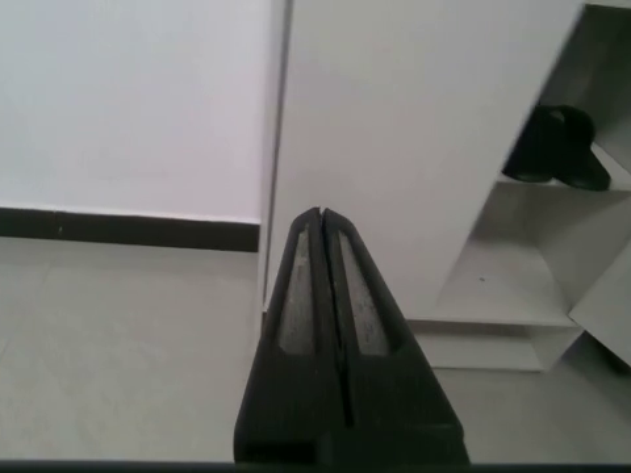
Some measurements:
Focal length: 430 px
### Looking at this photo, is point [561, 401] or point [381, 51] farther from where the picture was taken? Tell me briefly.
The more distant is point [561, 401].

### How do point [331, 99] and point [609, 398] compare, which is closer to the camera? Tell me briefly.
That's point [331, 99].

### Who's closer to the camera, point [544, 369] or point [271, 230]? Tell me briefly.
Point [271, 230] sits closer.

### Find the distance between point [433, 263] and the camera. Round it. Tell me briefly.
About 61 centimeters.

